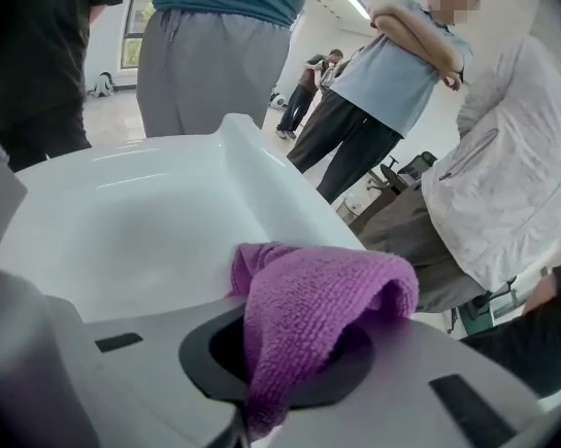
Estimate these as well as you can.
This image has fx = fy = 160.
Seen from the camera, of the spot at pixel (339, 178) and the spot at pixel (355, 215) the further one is the spot at pixel (355, 215).
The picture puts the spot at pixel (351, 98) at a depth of 19.2 in.
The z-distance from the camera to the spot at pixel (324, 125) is 23.5 in.
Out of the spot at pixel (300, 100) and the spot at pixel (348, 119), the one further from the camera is the spot at pixel (300, 100).
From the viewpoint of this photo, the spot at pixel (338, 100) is 20.4 in away.
